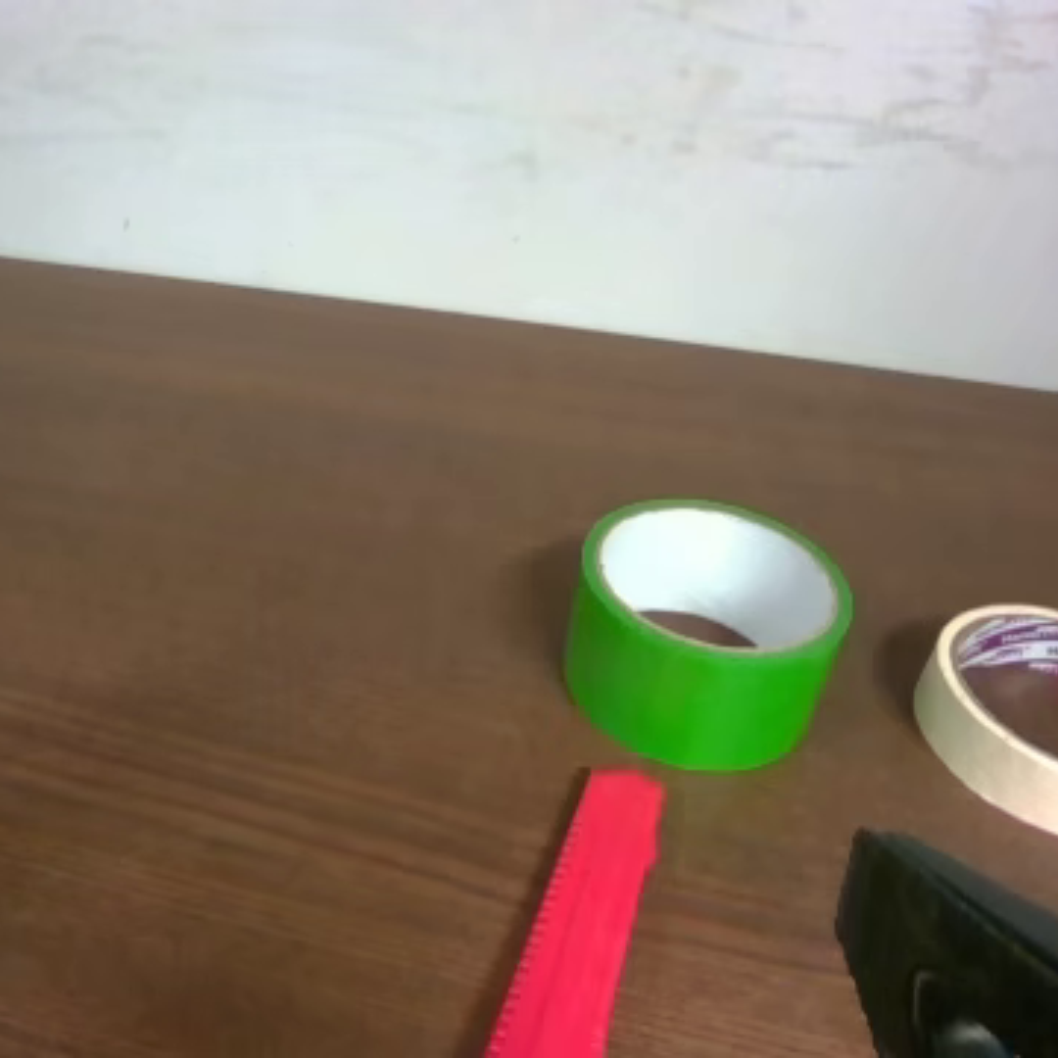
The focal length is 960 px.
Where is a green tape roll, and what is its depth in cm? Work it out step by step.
Pixel: (706, 706)
Edge pixels: (578, 594), (826, 677)
Span in the image = √((826 − 578)² + (677 − 594)²) = 262 px
Actual span ≈ 8.2 cm
Distance from the camera = focal length × actual span / span in the image = 960 × 8.2 / 262 = 30.0 cm
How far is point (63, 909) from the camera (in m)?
0.268
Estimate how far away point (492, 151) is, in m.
0.567
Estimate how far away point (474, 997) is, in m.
0.252
